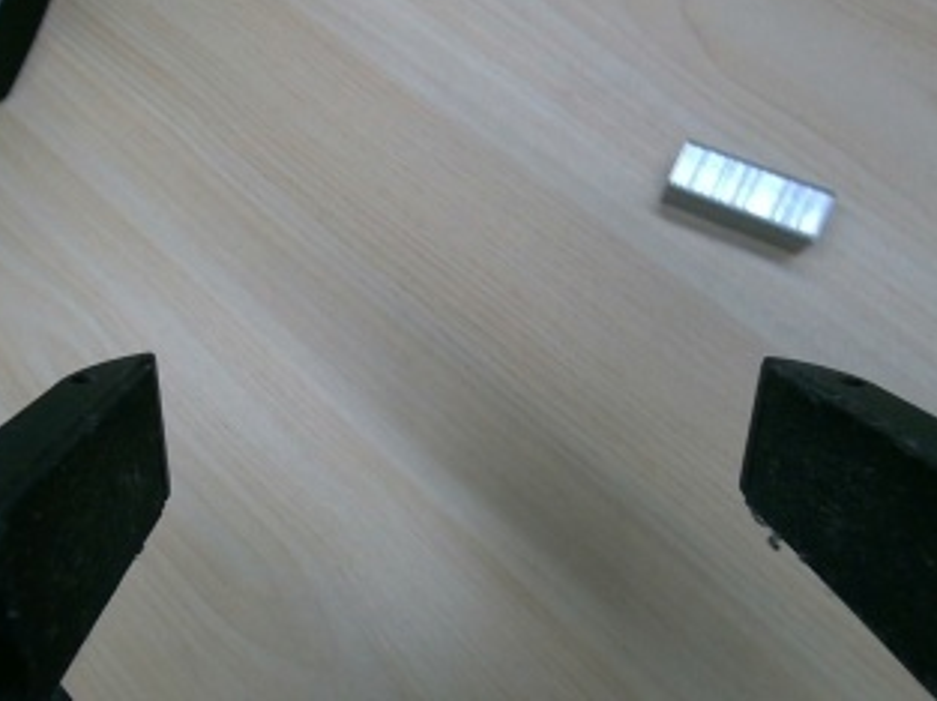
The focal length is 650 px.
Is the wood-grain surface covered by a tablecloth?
No, the wood-grain surface is bare.
width of the thing at (749, 196)?
14 mm
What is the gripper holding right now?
Nothing
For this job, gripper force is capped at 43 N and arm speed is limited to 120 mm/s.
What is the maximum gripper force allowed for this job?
The maximum gripper force allowed is 43 N.
How far is the thing at (749, 196) from me, looking through this camera?
147 mm
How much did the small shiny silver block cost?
I can't tell the price of the silver block from a photo.
